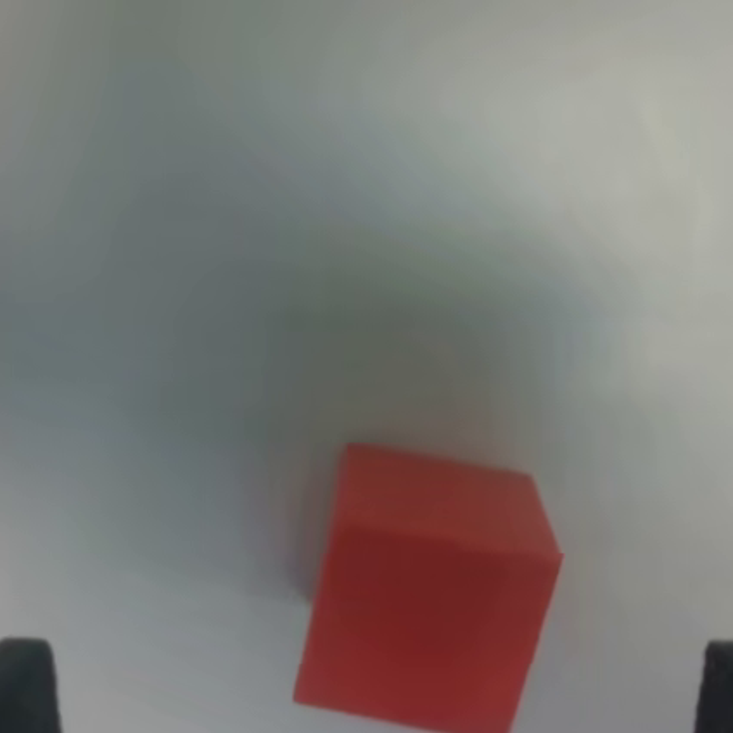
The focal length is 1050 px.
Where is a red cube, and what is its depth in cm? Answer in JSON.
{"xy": [431, 586], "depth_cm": 18.4}
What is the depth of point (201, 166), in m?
0.197
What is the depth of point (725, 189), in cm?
19.4
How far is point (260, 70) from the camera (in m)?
0.190
